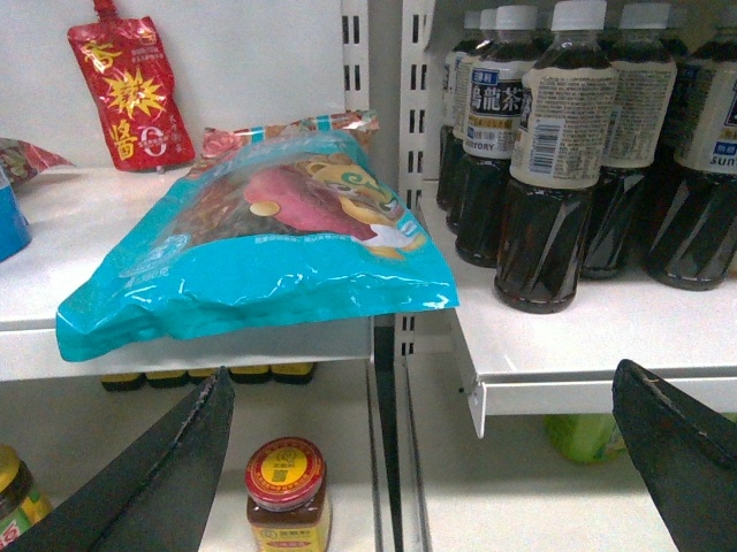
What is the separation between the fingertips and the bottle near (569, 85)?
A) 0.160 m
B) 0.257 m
B
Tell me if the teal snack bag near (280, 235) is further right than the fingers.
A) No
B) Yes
A
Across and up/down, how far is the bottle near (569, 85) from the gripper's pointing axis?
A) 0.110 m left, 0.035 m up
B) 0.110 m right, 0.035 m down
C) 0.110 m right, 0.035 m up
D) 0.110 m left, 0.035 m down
C
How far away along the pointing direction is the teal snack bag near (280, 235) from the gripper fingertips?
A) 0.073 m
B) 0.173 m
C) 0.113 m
B
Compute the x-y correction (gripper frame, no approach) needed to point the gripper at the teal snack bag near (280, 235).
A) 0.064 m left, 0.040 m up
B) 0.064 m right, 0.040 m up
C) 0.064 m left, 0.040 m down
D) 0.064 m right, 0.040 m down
C
